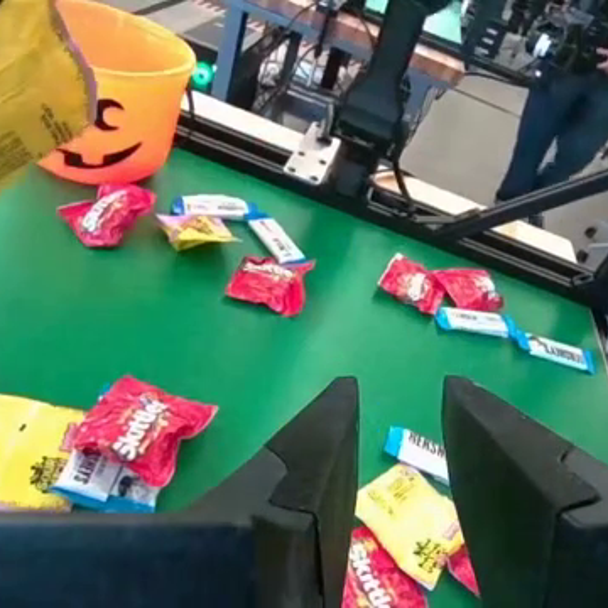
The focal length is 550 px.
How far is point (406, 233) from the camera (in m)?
0.708
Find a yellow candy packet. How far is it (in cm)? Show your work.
Pixel: (193, 230)
Opposite edges: (166, 233), (232, 233)
Apparent size = 232 - 166 = 66 px
Physical size ≈ 6.3 cm
Distance from the camera = focal length · physical size / apparent size = 550 · 6.3 / 66 = 52.5 cm
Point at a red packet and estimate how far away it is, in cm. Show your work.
Pixel: (100, 218)
Opposite edges: (76, 232), (153, 193)
Apparent size = √((153 - 76)² + (232 - 193)²) = 86 px
Physical size ≈ 7.9 cm
Distance from the camera = focal length · physical size / apparent size = 550 · 7.9 / 86 = 50.5 cm
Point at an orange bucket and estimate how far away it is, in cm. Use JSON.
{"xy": [141, 59], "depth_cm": 60.0}
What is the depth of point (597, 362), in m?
0.633
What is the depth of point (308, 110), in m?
2.633
